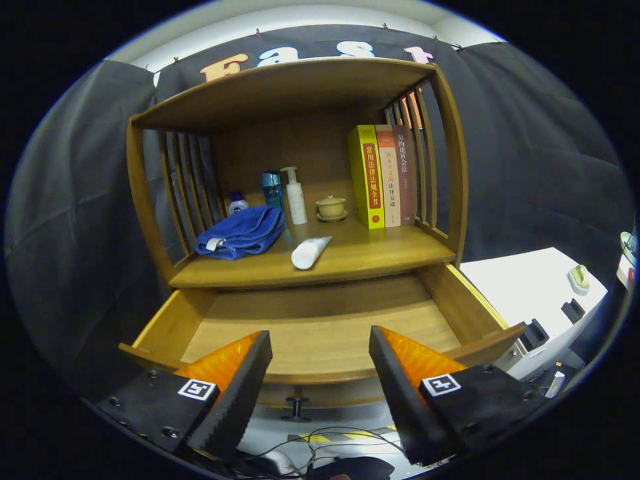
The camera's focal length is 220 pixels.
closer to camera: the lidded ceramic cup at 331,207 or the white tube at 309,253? the white tube
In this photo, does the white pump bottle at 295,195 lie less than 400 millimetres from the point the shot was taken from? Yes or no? no
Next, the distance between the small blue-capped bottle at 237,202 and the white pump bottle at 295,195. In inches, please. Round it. 7 inches
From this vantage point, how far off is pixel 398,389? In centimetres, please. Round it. 7 centimetres
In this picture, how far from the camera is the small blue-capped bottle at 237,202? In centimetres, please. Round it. 61 centimetres
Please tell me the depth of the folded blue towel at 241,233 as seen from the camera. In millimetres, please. 421 millimetres
